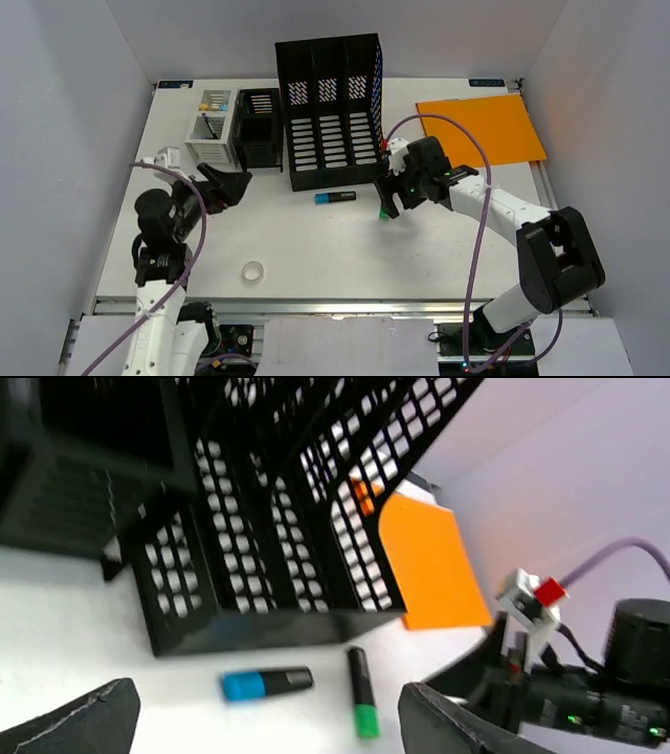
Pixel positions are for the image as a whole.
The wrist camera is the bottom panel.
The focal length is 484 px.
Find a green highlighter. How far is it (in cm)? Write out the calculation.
Location: (361, 695)
Edges: (358, 647), (368, 739)
Size in the image = sqrt((368 - 358)^2 + (739 - 647)^2) = 93 px
True size ≈ 10.2 cm
Distance from the camera = focal length * true size / size in the image = 484 * 10.2 / 93 = 53.1 cm
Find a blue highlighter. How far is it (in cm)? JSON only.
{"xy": [266, 685], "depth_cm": 42.3}
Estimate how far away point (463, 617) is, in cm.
80.4
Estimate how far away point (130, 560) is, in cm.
35.5
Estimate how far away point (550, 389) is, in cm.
79.3
